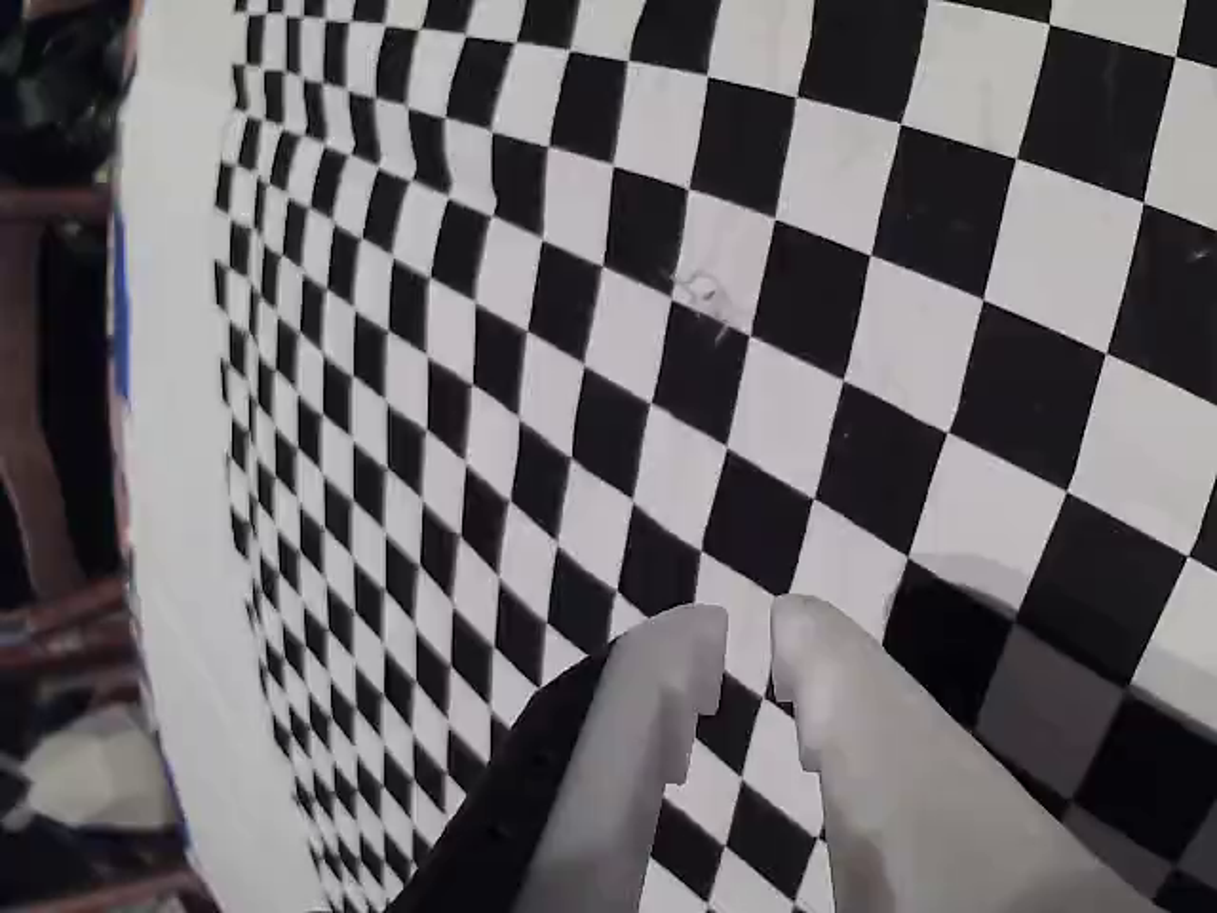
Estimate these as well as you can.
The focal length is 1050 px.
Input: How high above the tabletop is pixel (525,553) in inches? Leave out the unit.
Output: 0.0
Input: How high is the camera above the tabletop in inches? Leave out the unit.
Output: 4.9
